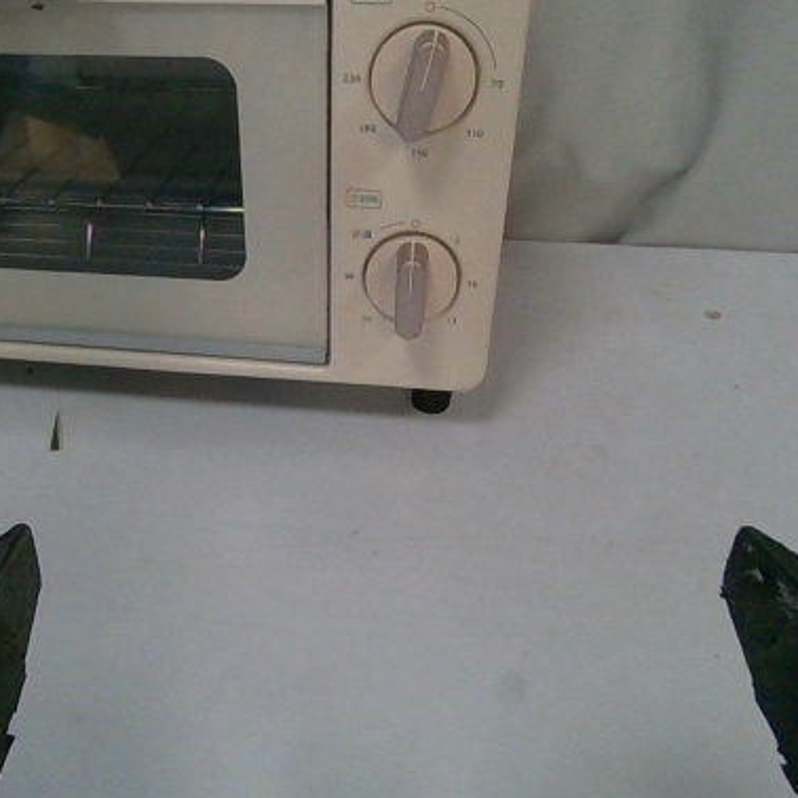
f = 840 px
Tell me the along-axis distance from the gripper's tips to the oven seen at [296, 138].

The oven seen at [296, 138]: 8.7 in.

